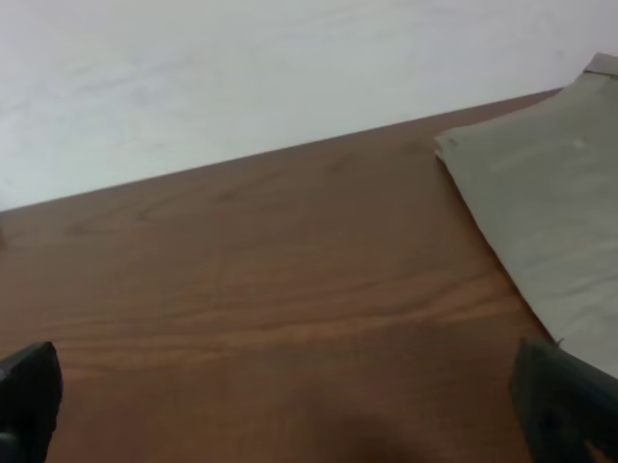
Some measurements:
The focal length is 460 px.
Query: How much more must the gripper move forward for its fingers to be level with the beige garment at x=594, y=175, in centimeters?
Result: 25.5 centimeters
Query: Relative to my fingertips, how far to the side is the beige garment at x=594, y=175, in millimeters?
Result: right by 236 millimeters
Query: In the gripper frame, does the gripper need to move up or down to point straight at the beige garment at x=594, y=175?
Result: down
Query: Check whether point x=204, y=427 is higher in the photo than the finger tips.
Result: no
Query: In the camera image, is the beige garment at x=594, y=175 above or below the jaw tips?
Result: above
